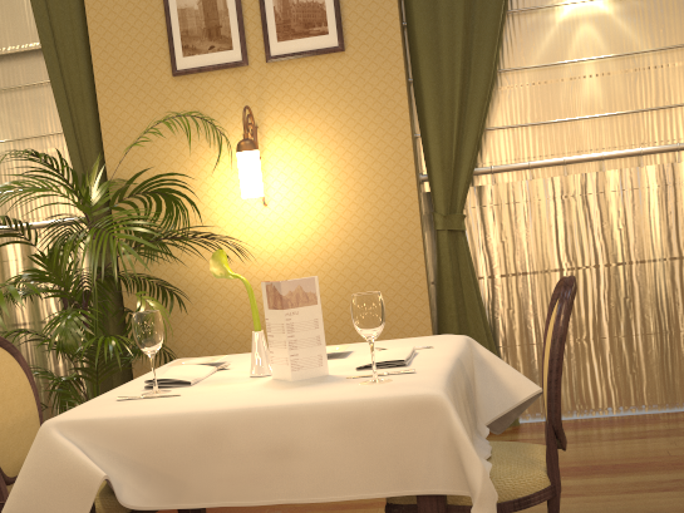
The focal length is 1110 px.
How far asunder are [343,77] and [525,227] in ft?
3.99

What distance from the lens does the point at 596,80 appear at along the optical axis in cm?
578

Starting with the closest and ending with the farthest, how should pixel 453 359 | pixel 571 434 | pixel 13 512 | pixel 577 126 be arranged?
1. pixel 13 512
2. pixel 453 359
3. pixel 571 434
4. pixel 577 126

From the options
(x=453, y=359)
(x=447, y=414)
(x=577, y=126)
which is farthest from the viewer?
(x=577, y=126)

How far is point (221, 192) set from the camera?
5.89 meters

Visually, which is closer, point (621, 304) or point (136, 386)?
point (136, 386)

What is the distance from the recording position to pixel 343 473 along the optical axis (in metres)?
2.63

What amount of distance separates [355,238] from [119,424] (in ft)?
10.4

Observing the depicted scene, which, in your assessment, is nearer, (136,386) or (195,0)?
(136,386)

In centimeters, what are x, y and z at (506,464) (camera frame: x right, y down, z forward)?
(44, 55, 295)

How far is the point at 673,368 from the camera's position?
574 cm

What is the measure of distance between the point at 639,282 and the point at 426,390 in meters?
3.40

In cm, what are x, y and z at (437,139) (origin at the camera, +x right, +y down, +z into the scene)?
(48, -59, 571)

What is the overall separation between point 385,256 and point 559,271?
0.90m

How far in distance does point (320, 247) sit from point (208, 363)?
2.43m

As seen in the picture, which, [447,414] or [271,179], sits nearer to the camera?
[447,414]

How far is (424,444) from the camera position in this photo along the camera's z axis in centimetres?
261

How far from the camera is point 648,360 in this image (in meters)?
5.76

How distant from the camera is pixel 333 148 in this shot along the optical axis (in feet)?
19.0

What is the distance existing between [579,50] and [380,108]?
1047 mm

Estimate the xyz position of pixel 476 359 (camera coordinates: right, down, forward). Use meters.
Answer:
(0.43, 0.33, 3.57)

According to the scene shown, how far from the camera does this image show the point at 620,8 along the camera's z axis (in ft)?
18.8

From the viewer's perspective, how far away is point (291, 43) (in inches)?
227
